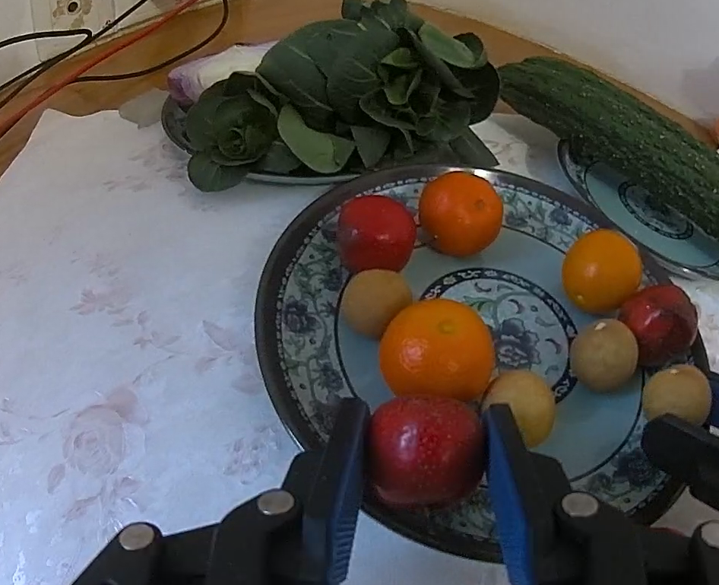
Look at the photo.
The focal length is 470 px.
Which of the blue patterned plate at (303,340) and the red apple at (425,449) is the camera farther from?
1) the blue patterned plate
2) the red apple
1)

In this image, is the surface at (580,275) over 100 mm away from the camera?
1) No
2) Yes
2)

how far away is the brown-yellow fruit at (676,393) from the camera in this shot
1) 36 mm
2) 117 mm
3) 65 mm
2)

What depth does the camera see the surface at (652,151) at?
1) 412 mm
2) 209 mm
2)

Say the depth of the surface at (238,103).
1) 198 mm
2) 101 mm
1)

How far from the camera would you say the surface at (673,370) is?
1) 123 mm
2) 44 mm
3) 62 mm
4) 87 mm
1)

